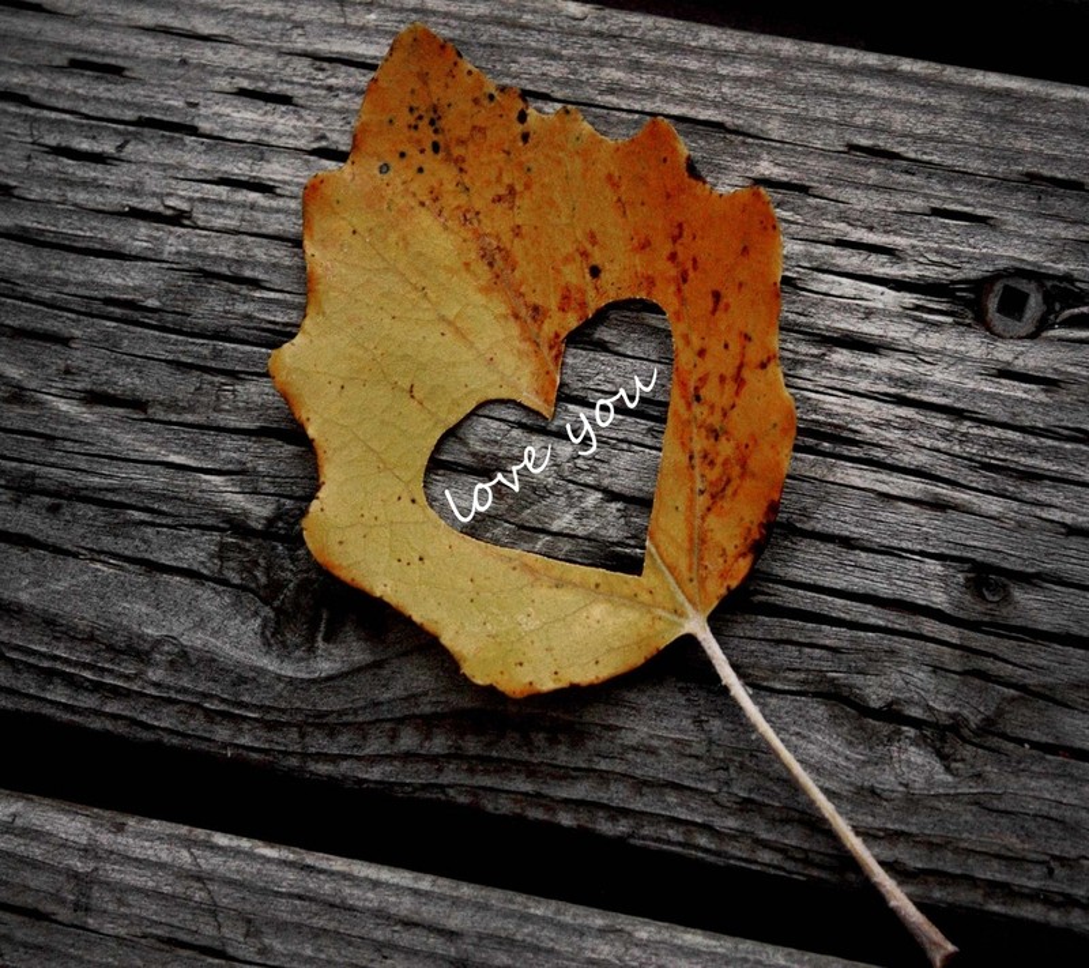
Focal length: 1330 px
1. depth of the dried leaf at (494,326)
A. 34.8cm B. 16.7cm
B. 16.7cm
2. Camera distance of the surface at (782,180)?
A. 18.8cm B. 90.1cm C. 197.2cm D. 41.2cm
A. 18.8cm
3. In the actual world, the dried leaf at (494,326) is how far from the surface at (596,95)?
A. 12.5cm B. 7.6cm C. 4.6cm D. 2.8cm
C. 4.6cm
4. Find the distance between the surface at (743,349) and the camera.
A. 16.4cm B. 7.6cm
A. 16.4cm
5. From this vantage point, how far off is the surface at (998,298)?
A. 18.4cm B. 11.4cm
A. 18.4cm
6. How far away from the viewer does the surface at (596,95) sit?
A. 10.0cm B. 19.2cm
B. 19.2cm
